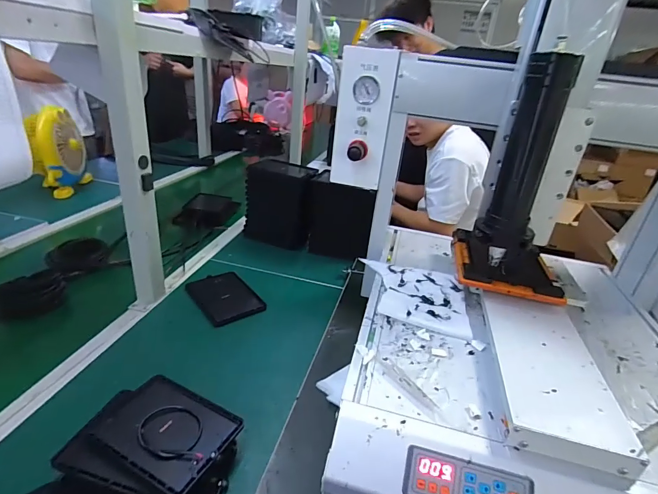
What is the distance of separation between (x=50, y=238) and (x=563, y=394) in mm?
1257

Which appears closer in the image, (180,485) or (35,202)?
(180,485)

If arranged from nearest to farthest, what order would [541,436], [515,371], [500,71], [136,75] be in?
[541,436] < [515,371] < [500,71] < [136,75]

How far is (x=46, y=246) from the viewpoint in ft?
3.436

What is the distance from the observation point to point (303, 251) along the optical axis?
3.659 ft

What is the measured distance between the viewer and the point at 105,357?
637 millimetres

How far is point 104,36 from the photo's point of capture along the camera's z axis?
56.9cm

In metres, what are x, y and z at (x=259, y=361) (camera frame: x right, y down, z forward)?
(-0.146, 0.241, 0.779)

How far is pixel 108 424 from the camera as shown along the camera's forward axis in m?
0.481

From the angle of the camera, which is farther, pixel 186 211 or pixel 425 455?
pixel 186 211

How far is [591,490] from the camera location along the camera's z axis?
339 millimetres

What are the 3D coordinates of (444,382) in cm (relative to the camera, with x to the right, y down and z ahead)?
(13.6, 16.0, 43.1)

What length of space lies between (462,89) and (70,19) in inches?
23.08

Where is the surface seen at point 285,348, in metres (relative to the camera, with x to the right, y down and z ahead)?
(-0.096, 0.221, 0.805)

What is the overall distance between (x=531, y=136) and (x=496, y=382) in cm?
31.2

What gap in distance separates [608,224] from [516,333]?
146.5cm

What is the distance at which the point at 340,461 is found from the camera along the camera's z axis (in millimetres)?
364

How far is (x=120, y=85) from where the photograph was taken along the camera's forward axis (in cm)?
59.7

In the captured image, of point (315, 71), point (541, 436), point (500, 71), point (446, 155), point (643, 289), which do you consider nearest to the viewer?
point (541, 436)

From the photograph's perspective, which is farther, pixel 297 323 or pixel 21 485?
pixel 297 323

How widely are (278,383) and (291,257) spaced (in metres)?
0.406

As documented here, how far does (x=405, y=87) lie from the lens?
0.604 metres

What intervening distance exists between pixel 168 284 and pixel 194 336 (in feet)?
0.588
